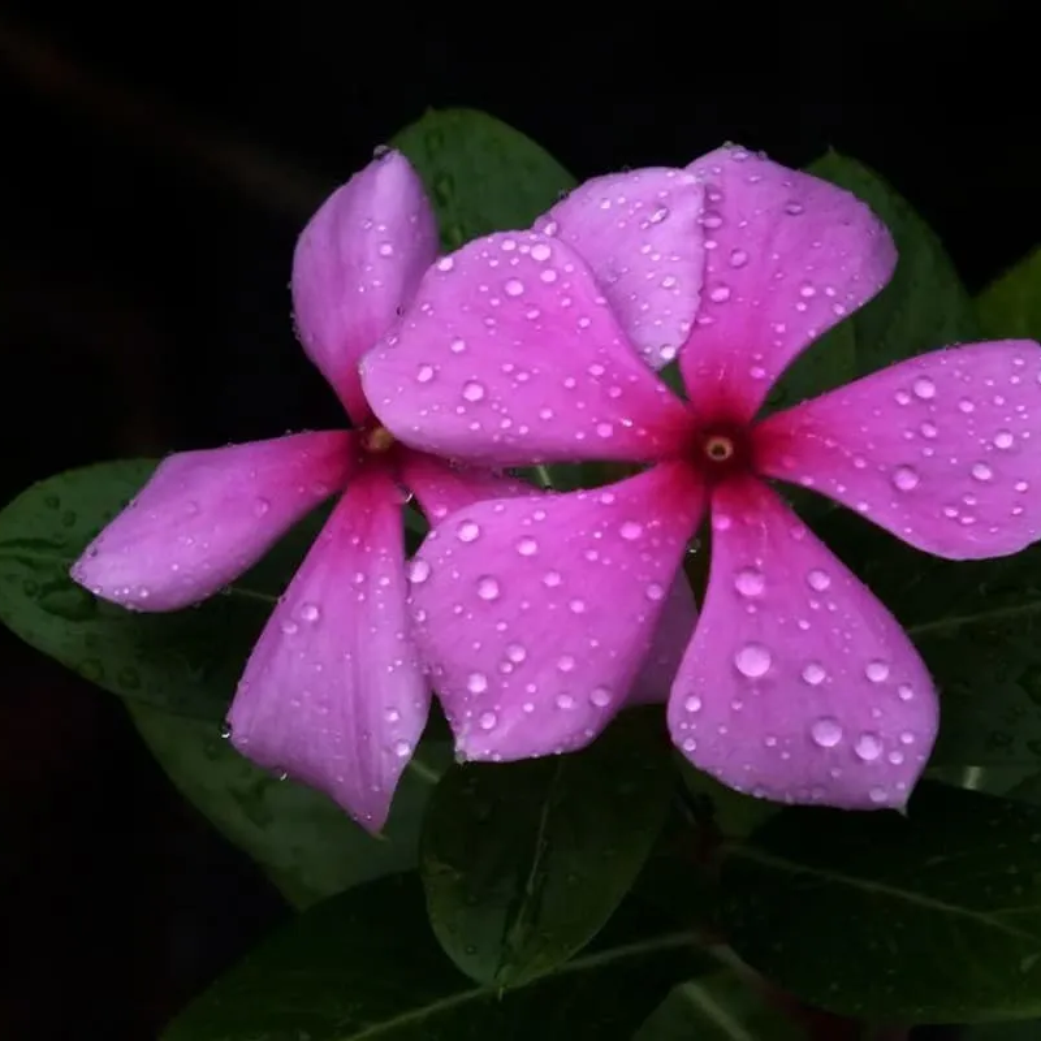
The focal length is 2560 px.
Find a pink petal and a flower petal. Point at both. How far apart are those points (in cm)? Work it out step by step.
Pink petal: pixel (954, 446), depth: about 14.8 cm
Flower petal: pixel (341, 664), depth: about 15.2 cm
Offset in the image plane: about 3.8 cm
Depth offset = 15.2 - 14.8 = 0.4 cm
Total distance = sqrt(offset in the image plane^2 + depth offset^2) = sqrt(3.8^2 + 0.4^2) = 3.8 cm
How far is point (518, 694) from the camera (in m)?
0.142
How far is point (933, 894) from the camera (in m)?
0.163
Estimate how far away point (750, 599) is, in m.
0.146
